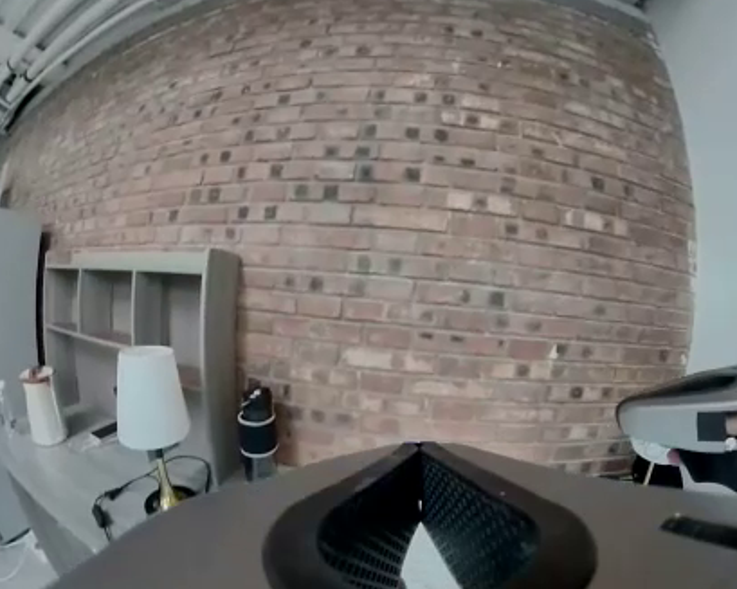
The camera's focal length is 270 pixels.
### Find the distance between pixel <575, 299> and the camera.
56.4 centimeters

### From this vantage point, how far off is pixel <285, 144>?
70.3 centimeters

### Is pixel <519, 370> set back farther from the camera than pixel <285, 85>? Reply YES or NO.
NO

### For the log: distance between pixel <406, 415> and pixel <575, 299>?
52.8 centimeters

